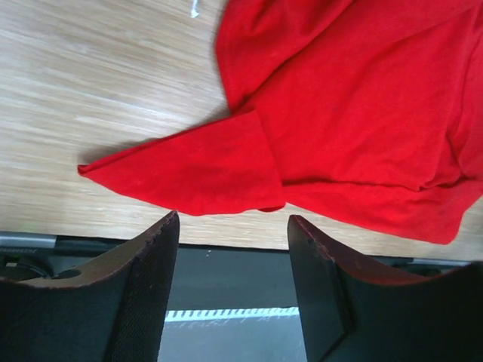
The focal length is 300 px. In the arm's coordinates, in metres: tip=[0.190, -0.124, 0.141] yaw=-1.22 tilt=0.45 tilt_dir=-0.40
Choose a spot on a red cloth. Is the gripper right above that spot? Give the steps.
Red cloth: pixel (355, 126)
Going straight down, the gripper lands at: (190, 130)
Error right in the picture ≈ 0.169 m
Error up in the picture ≈ -0.016 m
Picture right, in the arm's axes = (cos(yaw), sin(yaw)) = (cos(-1.22), sin(-1.22)) = (0.344, -0.939)
Picture up, in the arm's axes = (-sin(yaw), cos(yaw)) = (0.939, 0.344)
Move = error right × picture right + error up × picture up = 0.169 × (0.344, -0.939) + (-0.016) × (0.939, 0.344) = (0.043, -0.164) m
New position = tip + move = (0.190, -0.124) + (0.043, -0.164) = (0.233, -0.288) m
Length of the move = √(0.043² + (-0.164)²) = 0.170 m
Lined up (within 0.02 m)? 0.170 ≥ 0.02, so no
